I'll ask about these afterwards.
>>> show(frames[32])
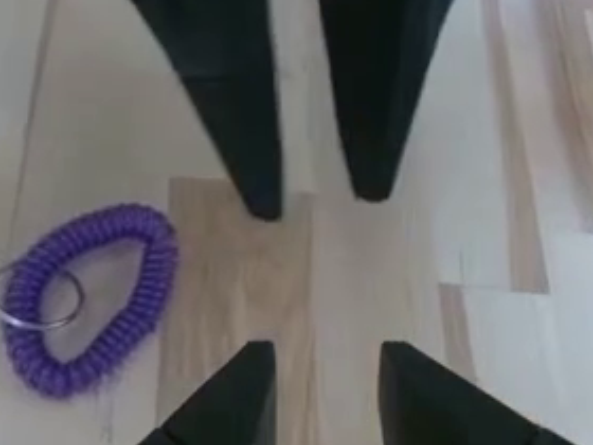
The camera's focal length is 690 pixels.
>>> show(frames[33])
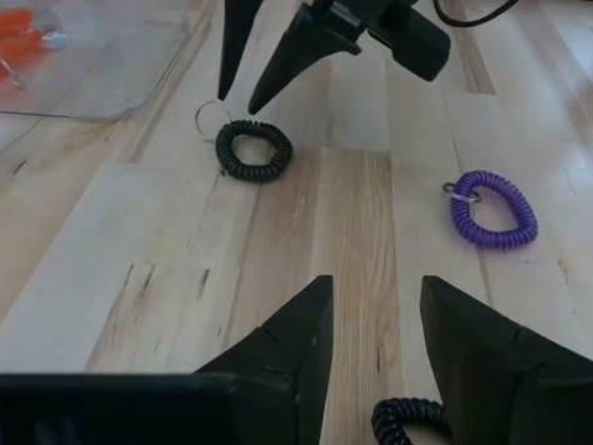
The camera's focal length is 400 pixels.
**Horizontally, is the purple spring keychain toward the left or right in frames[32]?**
left

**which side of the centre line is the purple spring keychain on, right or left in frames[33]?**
right

